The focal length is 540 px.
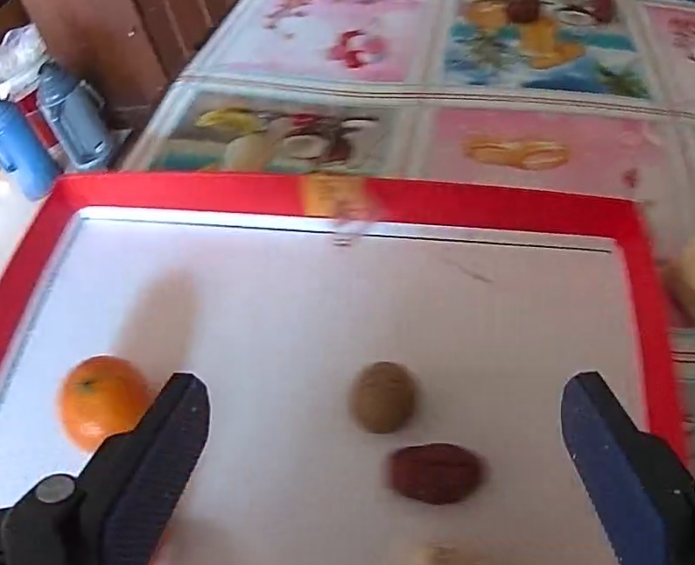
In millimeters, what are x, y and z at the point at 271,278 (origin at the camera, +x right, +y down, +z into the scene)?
(-31, -2, 220)

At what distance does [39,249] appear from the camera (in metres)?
0.23

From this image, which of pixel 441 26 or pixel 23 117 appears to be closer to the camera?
pixel 441 26

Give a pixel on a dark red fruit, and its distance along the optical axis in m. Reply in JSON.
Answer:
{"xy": [435, 474], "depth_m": 0.154}

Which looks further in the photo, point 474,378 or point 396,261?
point 396,261

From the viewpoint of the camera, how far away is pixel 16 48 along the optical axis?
1.42 m

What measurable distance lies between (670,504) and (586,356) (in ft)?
0.40

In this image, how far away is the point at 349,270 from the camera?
21.8cm

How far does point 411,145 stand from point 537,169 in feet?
0.21

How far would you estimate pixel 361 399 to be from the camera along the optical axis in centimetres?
16.8

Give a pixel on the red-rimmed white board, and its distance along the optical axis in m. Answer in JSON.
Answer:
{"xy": [214, 194], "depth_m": 0.230}

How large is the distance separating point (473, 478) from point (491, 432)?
23 mm

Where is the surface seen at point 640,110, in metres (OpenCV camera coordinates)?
(0.162, -0.093, 0.256)

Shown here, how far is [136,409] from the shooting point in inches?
6.73

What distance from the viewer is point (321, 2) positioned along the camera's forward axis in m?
0.36

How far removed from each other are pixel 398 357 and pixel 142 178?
139 mm

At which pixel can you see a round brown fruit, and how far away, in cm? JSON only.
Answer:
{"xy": [382, 397], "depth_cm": 16.7}

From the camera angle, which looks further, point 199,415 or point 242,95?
point 242,95

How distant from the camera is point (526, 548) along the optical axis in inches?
5.86

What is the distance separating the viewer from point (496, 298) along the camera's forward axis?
0.20m
